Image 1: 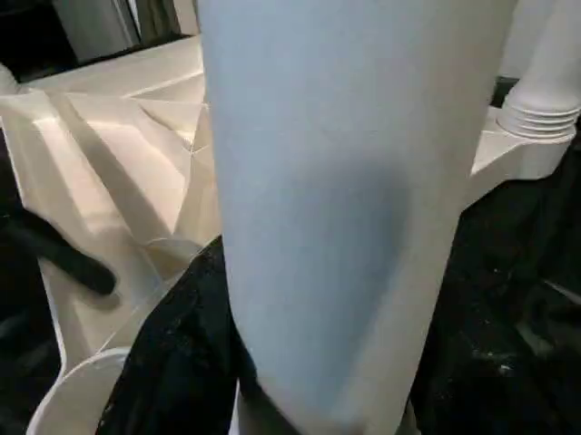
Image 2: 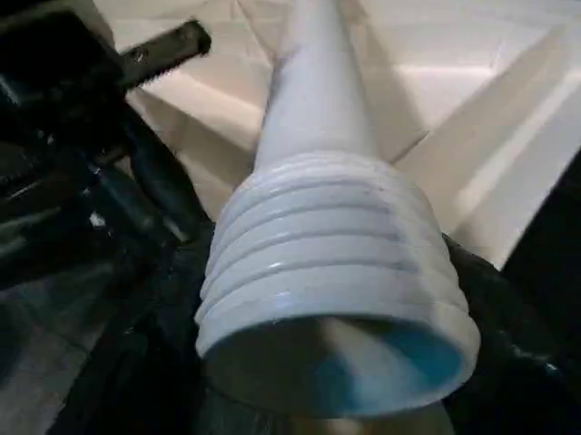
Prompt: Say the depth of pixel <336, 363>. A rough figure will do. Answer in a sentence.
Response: I'd say 84 mm.

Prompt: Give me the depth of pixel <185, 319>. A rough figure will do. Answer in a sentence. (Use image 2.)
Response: I'd say 68 mm.

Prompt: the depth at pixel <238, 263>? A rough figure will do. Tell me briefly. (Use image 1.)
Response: Looks like 64 mm.

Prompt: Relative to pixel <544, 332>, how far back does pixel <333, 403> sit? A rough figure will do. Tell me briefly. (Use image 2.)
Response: 23 mm.

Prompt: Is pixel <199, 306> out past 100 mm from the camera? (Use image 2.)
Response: No.

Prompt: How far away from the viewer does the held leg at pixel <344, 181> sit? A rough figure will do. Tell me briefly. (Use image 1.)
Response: Somewhere near 49 mm.

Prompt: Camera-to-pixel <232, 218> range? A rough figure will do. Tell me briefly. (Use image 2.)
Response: Around 76 mm.

